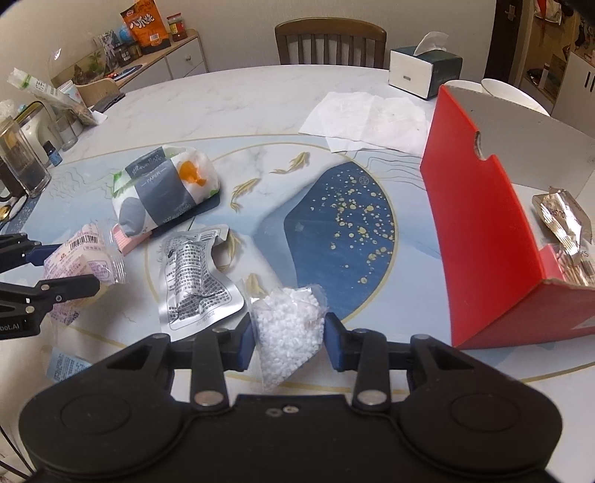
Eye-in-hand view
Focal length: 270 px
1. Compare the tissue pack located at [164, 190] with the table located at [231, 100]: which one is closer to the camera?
The tissue pack.
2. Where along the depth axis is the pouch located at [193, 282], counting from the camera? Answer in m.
Approximately 0.207 metres.
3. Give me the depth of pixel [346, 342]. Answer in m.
Approximately 0.098 metres.
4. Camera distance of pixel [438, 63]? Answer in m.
Approximately 0.328 metres.
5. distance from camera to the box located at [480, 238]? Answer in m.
Approximately 0.149 metres.
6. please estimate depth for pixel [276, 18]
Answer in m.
Approximately 0.826 metres.
